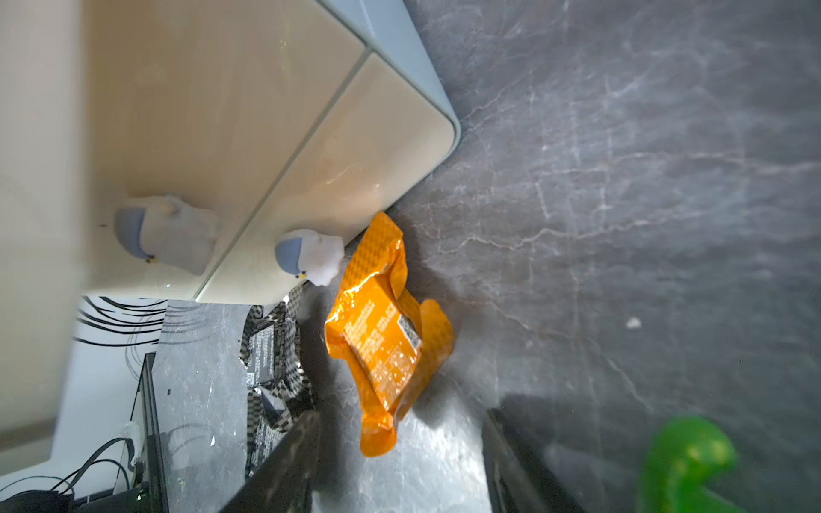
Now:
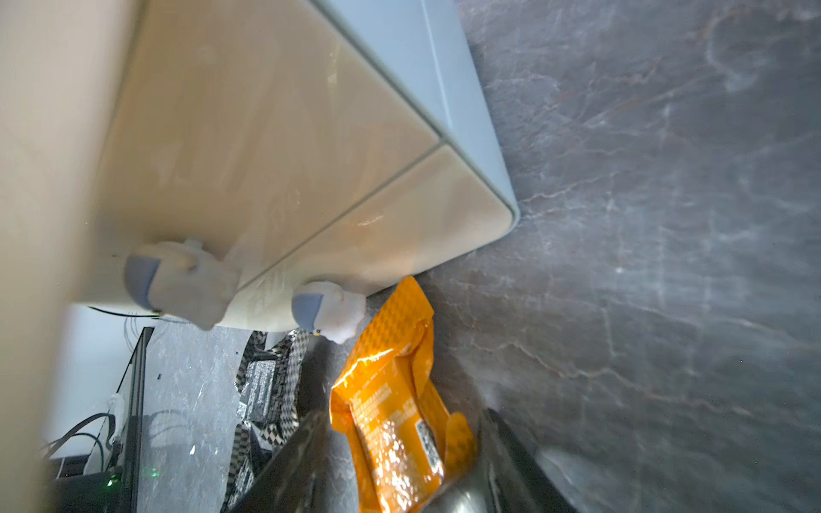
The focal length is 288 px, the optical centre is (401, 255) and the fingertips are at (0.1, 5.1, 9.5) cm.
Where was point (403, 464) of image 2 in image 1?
[391, 357]
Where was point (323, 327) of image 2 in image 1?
[307, 268]
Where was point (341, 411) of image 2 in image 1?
[337, 342]
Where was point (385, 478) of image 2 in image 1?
[379, 376]
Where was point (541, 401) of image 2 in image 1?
[498, 275]
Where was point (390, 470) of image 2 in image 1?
[382, 367]
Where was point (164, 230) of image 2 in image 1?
[145, 187]
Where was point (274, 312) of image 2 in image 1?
[265, 281]
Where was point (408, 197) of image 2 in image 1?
[352, 117]
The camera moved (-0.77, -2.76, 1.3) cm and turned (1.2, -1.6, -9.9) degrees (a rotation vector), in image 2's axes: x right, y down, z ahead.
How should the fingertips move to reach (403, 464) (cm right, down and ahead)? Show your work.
In image 1: (391, 357)
Lens distortion: small
Without the rotation = (391, 357) rotated by (-1.2, 1.6, 9.9) degrees = (381, 361)
Shift in y = 361 - 464 = -103 px
Pixels from centre = 361 - 255 = 106 px
Depth = (focal length * move down - pixels from centre * move ahead) / shift = (288 * (-2.76) - 106 * 1.3) / (-103) = (-794.88 - 137.8) / (-103) = -932.68 / (-103) = 9.1 cm
Right of the camera ~ 0.1 cm
Down from the camera ~ 6.2 cm
From the fingertips = (right, down, depth) - fingertips = (0.1, 6.2, 9.1) - (0.1, 5.1, 9.5) = (0.0, 1.1, -0.4) cm
Would closing now pinch that exact spot? yes
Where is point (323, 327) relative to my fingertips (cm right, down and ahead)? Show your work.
In image 1: (307, 268)
Lens distortion: small
Without the rotation = (307, 268) rotated by (-1.2, 1.6, 9.9) degrees = (314, 258)
Shift in y = 258 - 327 = -69 px
Pixels from centre = 258 - 255 = 3 px
Depth = (focal length * move down - pixels from centre * move ahead) / shift = (288 * (-2.76) - 3 * 1.3) / (-69) = (-794.88 - 3.9) / (-69) = -798.78 / (-69) = 11.6 cm
Right of the camera ~ -3.2 cm
Down from the camera ~ 2.7 cm
From the fingertips = (right, down, depth) - fingertips = (-3.2, 2.7, 11.6) - (0.1, 5.1, 9.5) = (-3.3, -2.4, 2.1) cm
Would closing now pinch that exact spot? no
